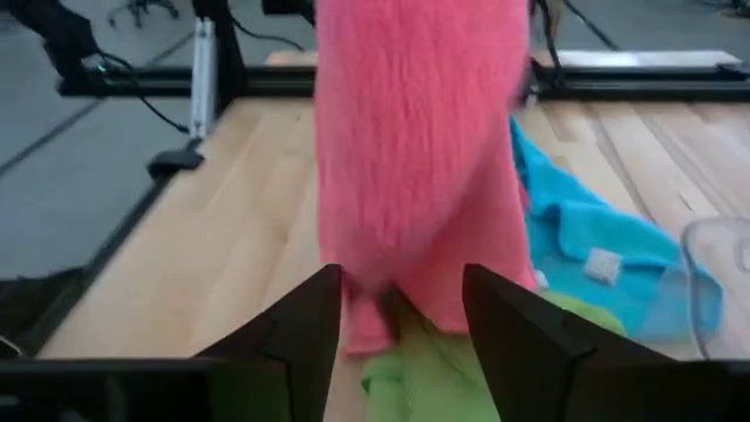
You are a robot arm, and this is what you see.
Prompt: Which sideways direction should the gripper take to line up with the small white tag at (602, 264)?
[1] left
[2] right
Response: [2] right

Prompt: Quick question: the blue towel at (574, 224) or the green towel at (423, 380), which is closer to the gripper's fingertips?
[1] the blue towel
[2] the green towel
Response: [2] the green towel

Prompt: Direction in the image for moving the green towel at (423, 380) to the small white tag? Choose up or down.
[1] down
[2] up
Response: [2] up

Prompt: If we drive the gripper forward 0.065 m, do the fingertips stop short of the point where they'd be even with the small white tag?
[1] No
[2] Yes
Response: [2] Yes

